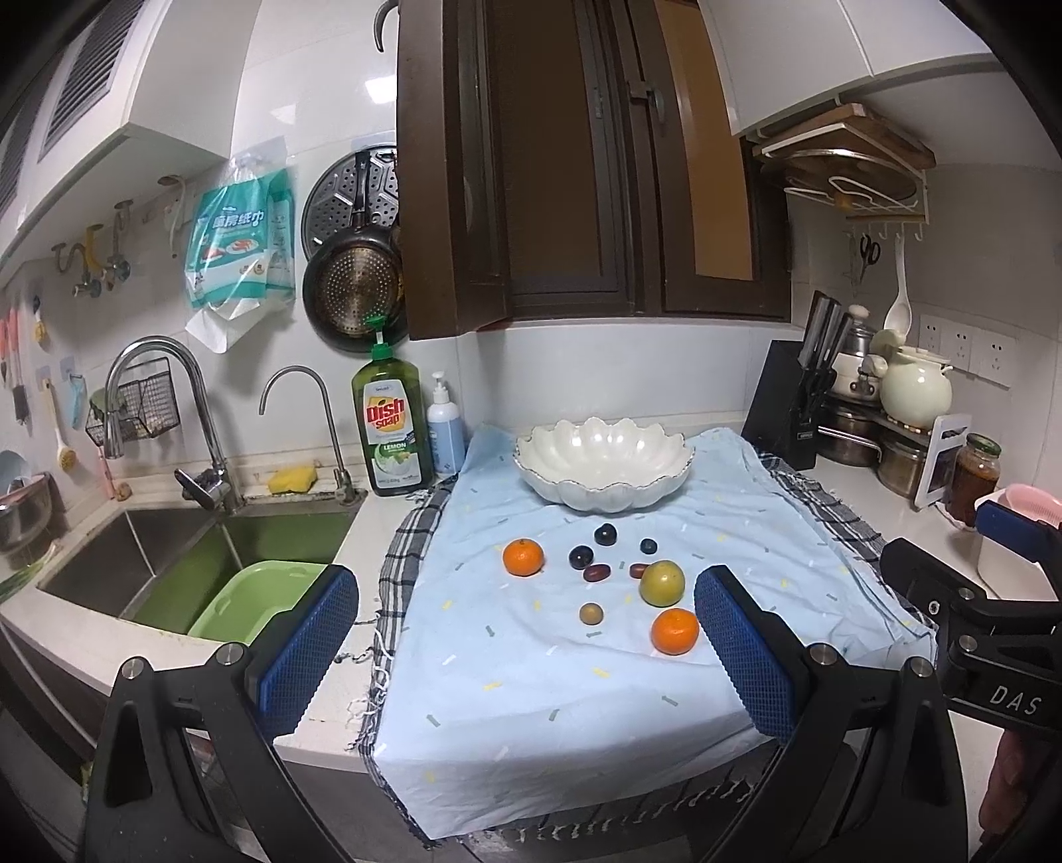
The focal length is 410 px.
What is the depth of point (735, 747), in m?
0.224
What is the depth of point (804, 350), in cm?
56.0
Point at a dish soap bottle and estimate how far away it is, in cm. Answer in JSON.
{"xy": [389, 403], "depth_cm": 61.6}
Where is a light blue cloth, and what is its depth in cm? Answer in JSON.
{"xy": [518, 711], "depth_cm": 28.5}
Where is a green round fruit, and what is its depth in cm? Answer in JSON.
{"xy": [662, 585], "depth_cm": 38.3}
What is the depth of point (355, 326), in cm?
63.6
